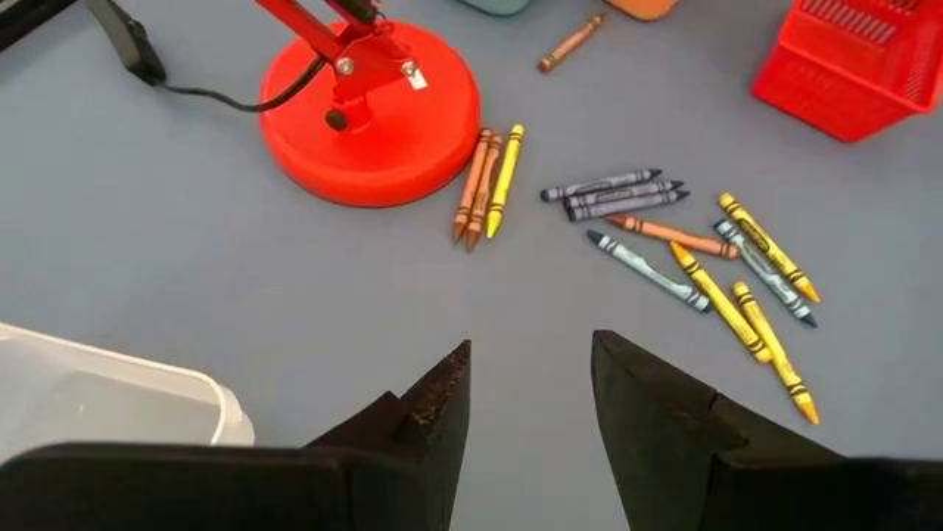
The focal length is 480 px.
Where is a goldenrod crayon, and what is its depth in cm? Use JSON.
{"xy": [747, 303], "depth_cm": 30.3}
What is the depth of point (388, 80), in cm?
27.7
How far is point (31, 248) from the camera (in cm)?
27.6
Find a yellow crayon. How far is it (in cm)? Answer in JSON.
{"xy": [693, 267], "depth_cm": 30.9}
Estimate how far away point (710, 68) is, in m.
0.394
